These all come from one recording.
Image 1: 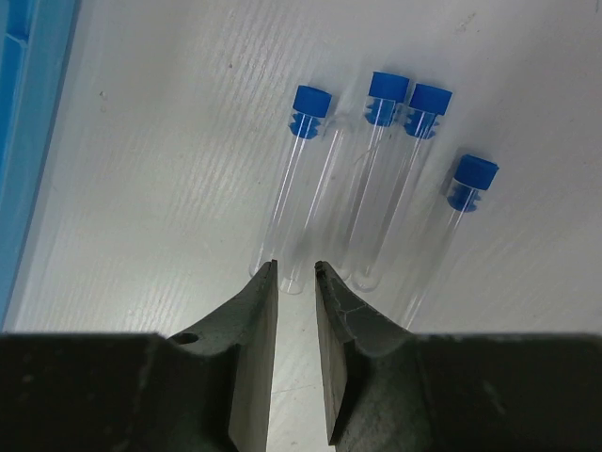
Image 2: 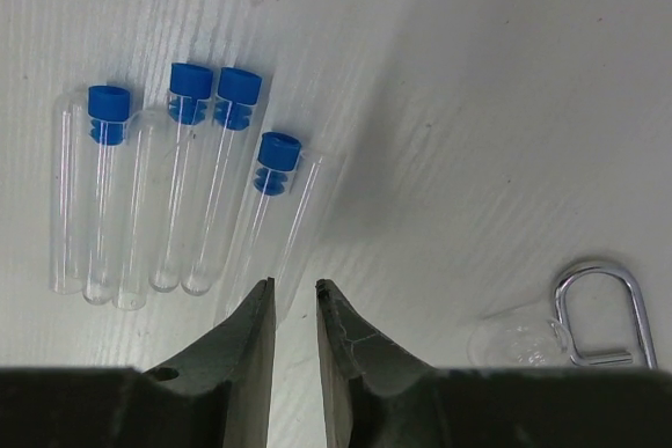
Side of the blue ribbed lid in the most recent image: left.
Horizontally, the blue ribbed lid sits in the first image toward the right.
